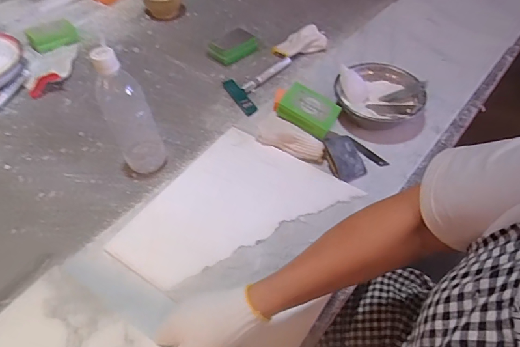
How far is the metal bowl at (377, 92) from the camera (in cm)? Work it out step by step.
Endpoints: (333, 93), (426, 93)
Physical span ≈ 17.6 cm
Span in pixels = 426 − 333 = 93 px
Focal length ≈ 370 px
Depth = focal length × physical span ÷ span in pixels = 370 × 17.6 ÷ 93 = 70.0 cm
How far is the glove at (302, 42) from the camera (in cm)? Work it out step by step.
Endpoints: (271, 50), (327, 38)
Physical span ≈ 13.0 cm
Span in pixels = √((327 − 271)² + (50 − 38)²) = 57 px
Depth = focal length × physical span ÷ span in pixels = 370 × 13.0 ÷ 57 = 84.4 cm
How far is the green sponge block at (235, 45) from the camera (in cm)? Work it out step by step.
Endpoints: (211, 58), (252, 34)
Physical span ≈ 10.6 cm
Span in pixels = √((252 − 211)² + (58 − 34)²) = 48 px
Depth = focal length × physical span ÷ span in pixels = 370 × 10.6 ÷ 48 = 81.7 cm
